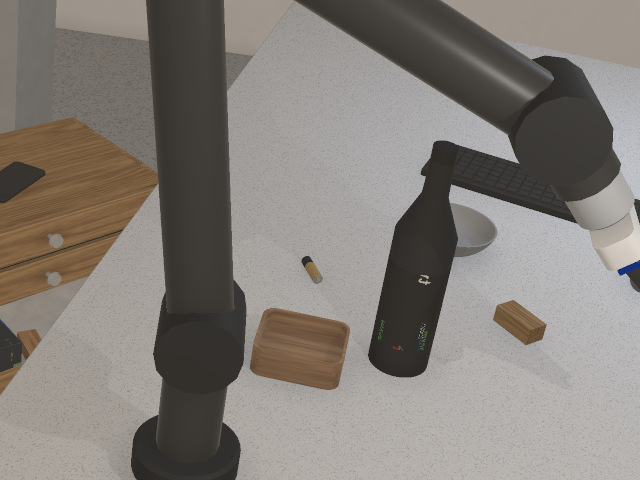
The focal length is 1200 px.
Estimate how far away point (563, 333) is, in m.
1.631
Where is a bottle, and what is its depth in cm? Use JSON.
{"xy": [417, 273], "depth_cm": 141.1}
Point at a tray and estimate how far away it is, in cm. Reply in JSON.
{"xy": [300, 348], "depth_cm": 150.2}
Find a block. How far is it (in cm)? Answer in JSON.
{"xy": [519, 322], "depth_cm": 159.3}
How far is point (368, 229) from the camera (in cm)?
179.8
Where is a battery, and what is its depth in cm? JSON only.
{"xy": [312, 269], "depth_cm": 164.9}
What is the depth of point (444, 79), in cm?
103.4
